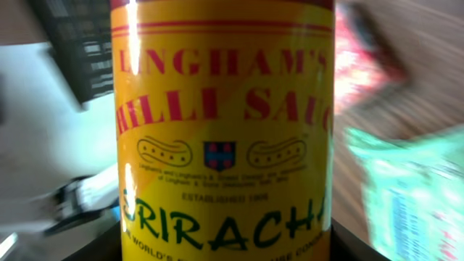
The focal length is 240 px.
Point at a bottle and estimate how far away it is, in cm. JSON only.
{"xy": [222, 62], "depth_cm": 5.2}
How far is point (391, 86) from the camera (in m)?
0.176
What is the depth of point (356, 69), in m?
0.169
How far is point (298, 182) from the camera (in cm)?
5.9
